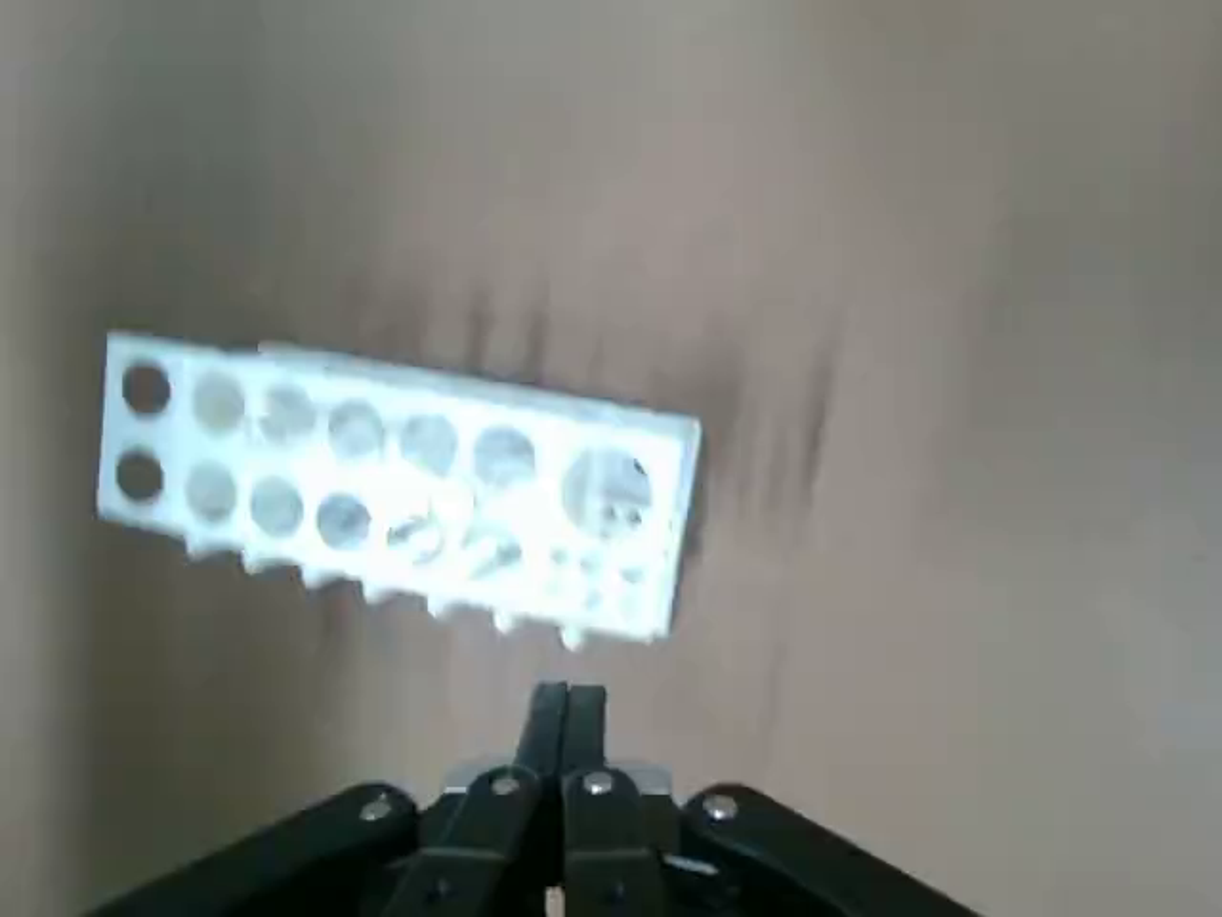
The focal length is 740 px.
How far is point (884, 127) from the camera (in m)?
0.305
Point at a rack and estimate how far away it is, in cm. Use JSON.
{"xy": [394, 480], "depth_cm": 25.8}
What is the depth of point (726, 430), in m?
0.330
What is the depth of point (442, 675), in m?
0.371
